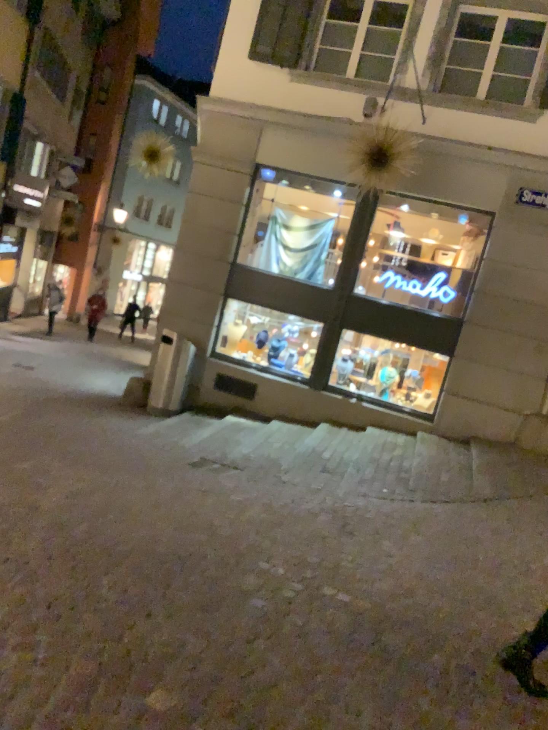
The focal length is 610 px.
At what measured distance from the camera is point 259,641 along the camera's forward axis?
261 centimetres

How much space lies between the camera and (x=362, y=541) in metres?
4.18

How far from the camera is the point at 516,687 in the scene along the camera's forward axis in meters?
2.55

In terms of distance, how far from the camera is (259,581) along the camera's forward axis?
325cm

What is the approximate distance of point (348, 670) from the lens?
250cm

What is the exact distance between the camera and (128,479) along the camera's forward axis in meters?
4.77

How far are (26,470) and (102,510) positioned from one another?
867mm

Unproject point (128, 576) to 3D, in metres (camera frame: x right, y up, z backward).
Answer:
(-0.72, -1.09, -3.06)

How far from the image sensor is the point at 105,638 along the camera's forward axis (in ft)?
7.99

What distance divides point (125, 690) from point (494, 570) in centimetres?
269

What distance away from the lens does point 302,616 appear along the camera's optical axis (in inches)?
115

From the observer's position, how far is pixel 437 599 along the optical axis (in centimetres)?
339

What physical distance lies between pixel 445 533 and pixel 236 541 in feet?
5.70

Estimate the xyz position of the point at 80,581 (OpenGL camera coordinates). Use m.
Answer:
(-0.92, -1.07, -2.91)

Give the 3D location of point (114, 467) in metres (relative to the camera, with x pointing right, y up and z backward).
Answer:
(-1.30, -0.90, -5.00)
